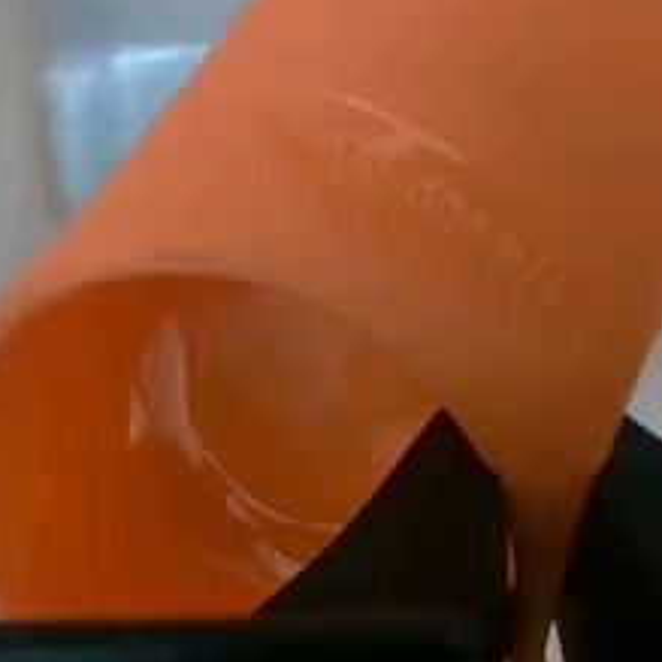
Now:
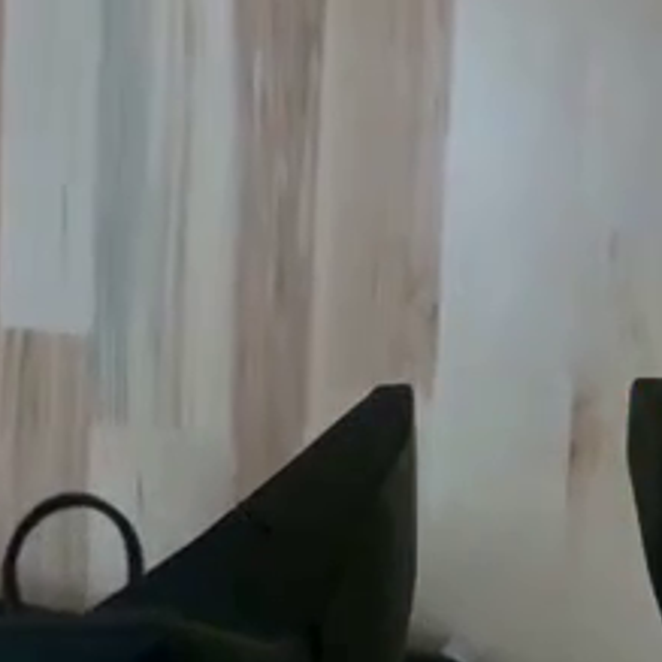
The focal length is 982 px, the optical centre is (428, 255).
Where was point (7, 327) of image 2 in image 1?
out of view
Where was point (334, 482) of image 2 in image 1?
on the gripper
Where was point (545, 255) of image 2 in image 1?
out of view
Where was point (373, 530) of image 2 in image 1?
on the gripper
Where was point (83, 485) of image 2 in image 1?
out of view
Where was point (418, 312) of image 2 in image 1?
out of view
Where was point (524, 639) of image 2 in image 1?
out of view
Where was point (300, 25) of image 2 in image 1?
out of view
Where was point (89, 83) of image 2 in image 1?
out of view
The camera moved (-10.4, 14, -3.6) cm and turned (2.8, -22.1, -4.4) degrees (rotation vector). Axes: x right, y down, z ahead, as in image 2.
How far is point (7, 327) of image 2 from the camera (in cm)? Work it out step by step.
Same point in image 1: out of view, so can't triangulate
Depth by eye ≈ 36.8 cm
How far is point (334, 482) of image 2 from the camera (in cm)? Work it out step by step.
Same point in image 1: it moves with the camera, so can't triangulate
Depth by eye ≈ 7.8 cm
